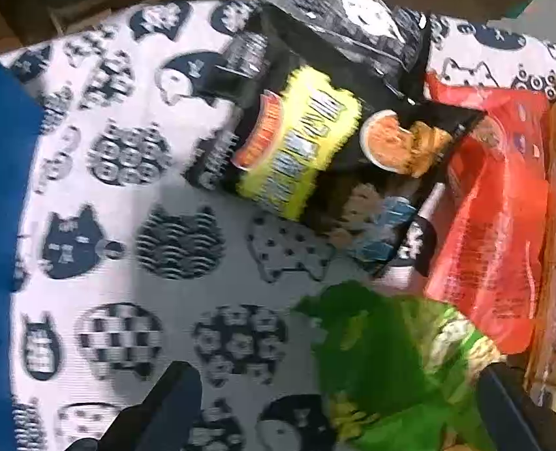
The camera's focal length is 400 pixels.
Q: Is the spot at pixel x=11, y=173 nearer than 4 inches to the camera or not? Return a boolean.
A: false
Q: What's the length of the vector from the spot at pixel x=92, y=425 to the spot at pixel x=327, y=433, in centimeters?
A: about 10.9 centimeters
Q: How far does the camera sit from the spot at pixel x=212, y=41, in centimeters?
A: about 20.5 centimeters
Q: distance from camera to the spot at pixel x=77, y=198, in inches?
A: about 6.9 inches
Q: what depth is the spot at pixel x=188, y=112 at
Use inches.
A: about 7.8 inches
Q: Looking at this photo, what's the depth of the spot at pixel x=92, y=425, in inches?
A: about 5.9 inches
